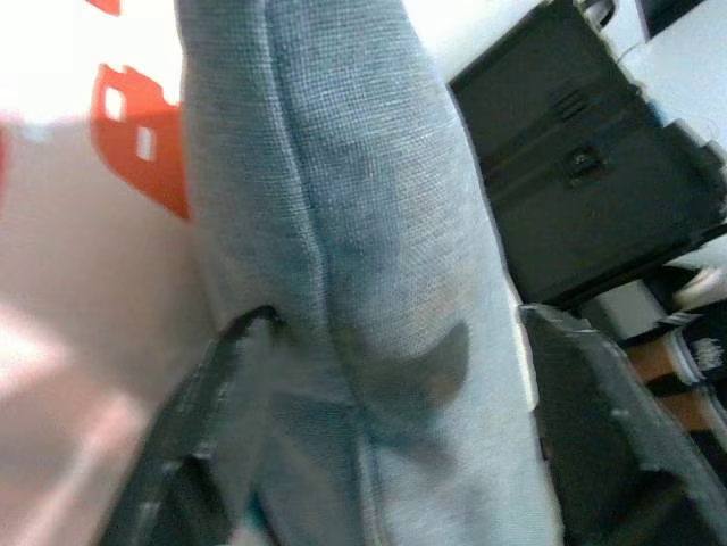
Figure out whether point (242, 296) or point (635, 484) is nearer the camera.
Point (635, 484).

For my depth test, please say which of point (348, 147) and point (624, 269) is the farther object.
Point (624, 269).

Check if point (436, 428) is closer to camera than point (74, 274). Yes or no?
Yes.

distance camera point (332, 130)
8 centimeters.

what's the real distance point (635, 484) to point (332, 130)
7 centimeters.

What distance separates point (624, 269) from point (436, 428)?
99 centimeters.

